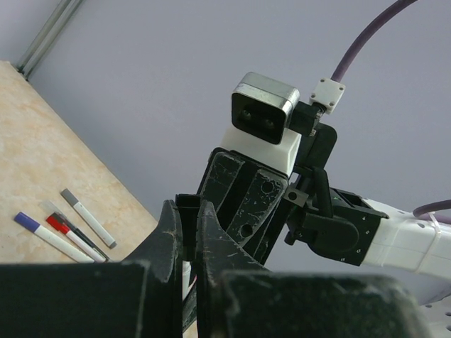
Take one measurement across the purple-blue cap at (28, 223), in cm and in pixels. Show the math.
Actual size ≈ 2.9 cm
Edges: (16, 215), (36, 228)
Apparent size = √((36 - 16)² + (228 - 215)²) = 24 px
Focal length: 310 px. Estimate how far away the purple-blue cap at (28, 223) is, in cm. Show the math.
Depth = focal length × actual size / apparent size = 310 × 2.9 / 24 = 37.5 cm
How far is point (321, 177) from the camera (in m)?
0.293
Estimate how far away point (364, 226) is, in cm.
29.2
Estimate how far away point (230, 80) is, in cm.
66.6
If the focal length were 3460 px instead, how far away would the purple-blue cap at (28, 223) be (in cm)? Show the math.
Depth = focal length × actual size / apparent size = 3460 × 2.9 / 24 = 418.1 cm
